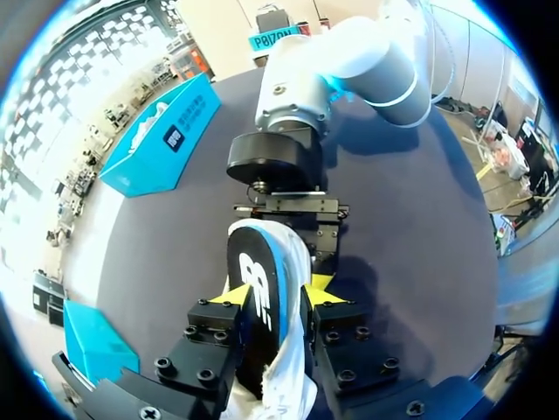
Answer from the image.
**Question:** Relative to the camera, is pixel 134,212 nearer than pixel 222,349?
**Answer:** no

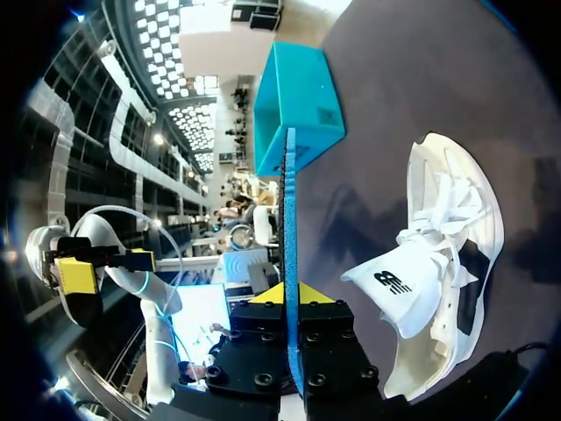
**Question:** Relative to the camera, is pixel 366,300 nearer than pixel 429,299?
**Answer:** no

